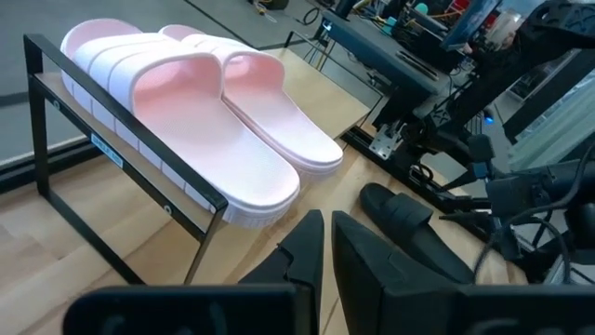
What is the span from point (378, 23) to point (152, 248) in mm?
1216

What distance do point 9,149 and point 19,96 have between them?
37.0cm

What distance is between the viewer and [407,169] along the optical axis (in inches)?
27.55

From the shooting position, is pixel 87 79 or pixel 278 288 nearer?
pixel 278 288

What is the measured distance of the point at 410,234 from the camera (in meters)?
0.519

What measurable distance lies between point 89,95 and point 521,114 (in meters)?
4.707

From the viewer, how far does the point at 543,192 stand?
0.394 metres

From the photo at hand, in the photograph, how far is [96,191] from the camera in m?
0.367

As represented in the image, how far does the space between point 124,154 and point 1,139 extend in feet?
4.937

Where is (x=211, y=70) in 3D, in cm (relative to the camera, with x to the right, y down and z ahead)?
(-7.8, -8.8, 26.6)

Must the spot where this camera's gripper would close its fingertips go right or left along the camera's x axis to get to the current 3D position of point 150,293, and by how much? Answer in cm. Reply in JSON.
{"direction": "left", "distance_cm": 2.7}

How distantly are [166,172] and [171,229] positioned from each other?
0.618ft

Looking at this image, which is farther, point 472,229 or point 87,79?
point 472,229

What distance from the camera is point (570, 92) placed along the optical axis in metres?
3.484

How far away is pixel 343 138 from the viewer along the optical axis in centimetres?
73.7

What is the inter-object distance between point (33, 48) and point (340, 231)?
0.907ft

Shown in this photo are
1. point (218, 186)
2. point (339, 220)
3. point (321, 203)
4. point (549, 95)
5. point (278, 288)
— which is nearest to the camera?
point (278, 288)

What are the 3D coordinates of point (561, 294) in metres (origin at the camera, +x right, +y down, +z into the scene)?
(0.030, 0.014, 0.034)

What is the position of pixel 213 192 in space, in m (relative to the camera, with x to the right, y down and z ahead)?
(-0.057, 0.014, 0.199)

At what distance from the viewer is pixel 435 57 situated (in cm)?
111.6

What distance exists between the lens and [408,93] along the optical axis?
0.955 metres

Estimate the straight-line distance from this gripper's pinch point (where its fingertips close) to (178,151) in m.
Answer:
0.156

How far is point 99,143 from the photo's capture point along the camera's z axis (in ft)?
0.762

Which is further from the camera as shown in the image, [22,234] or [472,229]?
[472,229]

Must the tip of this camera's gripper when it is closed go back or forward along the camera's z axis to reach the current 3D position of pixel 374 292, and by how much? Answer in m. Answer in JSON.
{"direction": "back", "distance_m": 0.048}

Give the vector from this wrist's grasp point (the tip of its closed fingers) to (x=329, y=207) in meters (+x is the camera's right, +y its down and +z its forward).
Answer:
(0.042, 0.048, 0.427)

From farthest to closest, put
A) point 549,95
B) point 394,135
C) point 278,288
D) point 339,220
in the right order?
point 549,95 > point 394,135 > point 339,220 > point 278,288
